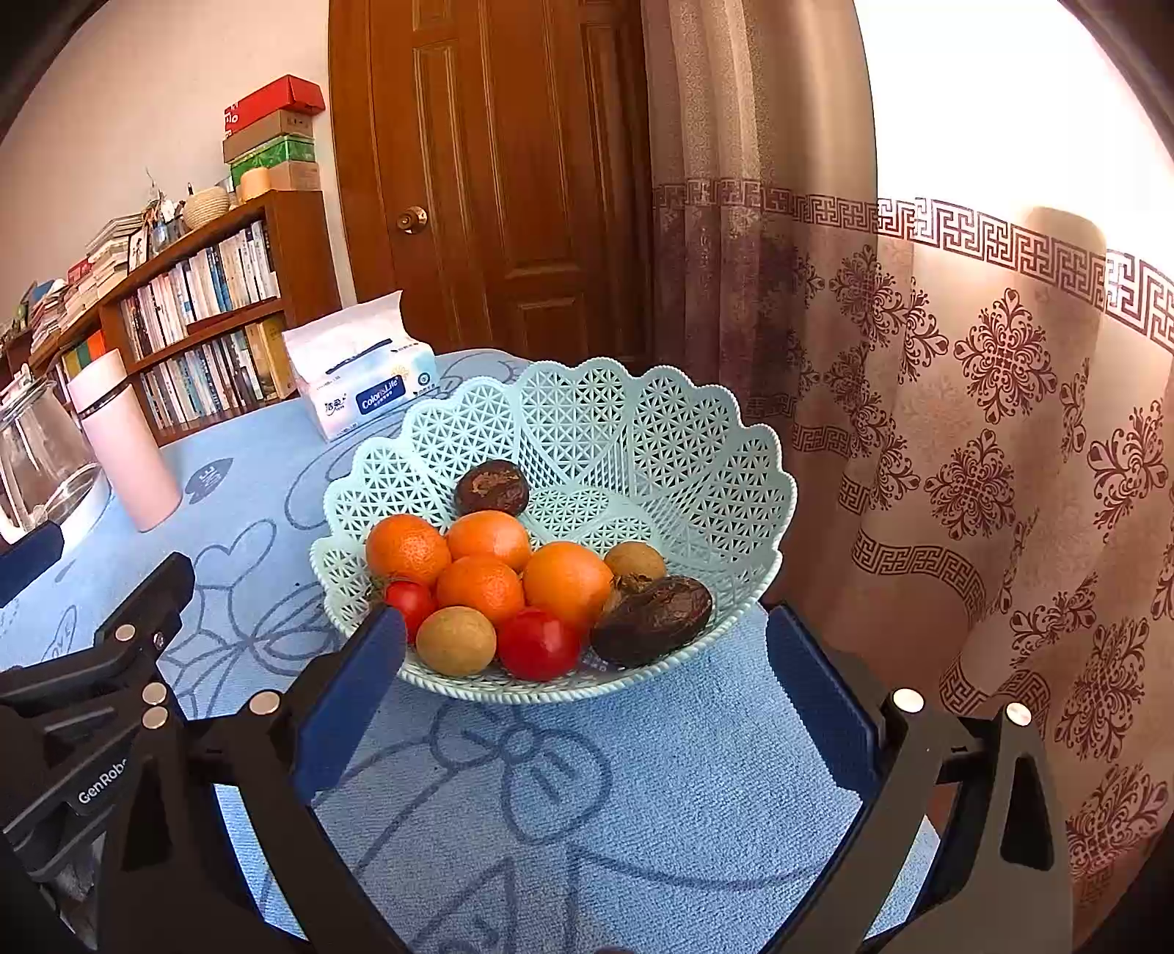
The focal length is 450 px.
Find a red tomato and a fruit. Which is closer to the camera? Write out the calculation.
Red tomato: at (540, 647), depth ≈ 14.4 cm
Fruit: at (405, 544), depth ≈ 17.1 cm
Compare the depths: 14.4 < 17.1
Closer to the camera: red tomato
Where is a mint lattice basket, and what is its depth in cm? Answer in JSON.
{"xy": [654, 459], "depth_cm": 25.9}
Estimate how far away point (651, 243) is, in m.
1.02
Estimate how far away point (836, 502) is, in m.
0.62
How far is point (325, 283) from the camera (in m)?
0.95
